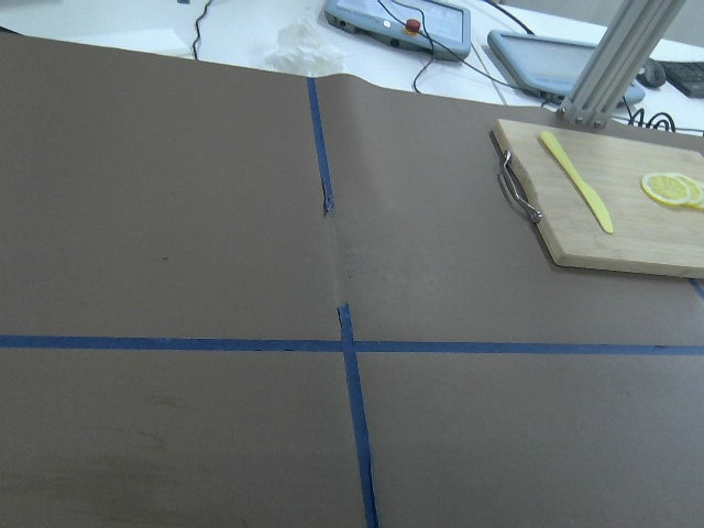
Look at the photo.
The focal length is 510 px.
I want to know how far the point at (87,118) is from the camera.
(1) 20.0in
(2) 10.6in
1
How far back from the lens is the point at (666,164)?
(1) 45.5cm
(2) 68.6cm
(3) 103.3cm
2
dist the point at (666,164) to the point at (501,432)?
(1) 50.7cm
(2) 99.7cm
1
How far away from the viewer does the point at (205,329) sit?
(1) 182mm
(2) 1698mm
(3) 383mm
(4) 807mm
3
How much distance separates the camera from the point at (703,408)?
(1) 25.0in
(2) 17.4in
2
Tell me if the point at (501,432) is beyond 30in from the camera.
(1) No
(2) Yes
1
